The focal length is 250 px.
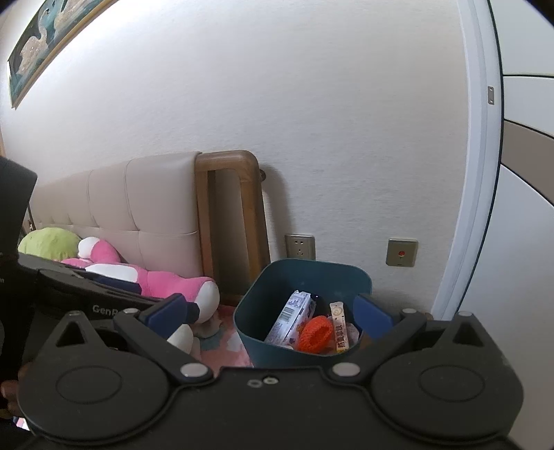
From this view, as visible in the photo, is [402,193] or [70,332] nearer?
[70,332]

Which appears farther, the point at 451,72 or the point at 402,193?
the point at 402,193

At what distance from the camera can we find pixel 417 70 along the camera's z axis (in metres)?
0.40

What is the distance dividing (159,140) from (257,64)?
1.183ft

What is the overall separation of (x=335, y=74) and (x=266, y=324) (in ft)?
1.80

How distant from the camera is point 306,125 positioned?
0.55m

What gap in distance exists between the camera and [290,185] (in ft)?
2.08

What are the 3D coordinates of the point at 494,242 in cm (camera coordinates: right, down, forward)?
(49.1, 1.5, 41.8)

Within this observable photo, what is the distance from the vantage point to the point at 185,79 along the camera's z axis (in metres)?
0.56

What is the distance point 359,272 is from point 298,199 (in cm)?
25.3

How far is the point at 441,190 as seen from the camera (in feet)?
1.72

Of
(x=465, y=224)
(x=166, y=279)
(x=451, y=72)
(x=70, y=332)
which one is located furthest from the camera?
(x=166, y=279)

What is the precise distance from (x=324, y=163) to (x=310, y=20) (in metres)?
0.34

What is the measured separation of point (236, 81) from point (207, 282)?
51.2 cm

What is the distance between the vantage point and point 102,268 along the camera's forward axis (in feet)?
2.25

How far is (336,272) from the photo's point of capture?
518 millimetres

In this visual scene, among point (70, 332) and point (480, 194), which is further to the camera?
point (480, 194)

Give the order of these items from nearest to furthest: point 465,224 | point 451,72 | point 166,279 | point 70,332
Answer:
point 70,332 < point 451,72 < point 465,224 < point 166,279

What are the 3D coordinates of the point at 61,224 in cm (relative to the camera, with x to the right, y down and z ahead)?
(-97.9, -5.1, 90.4)

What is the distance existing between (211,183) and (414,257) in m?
0.57

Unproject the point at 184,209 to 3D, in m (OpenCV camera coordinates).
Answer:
(-0.226, -0.065, 0.635)

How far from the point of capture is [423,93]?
427 mm

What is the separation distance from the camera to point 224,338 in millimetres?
686
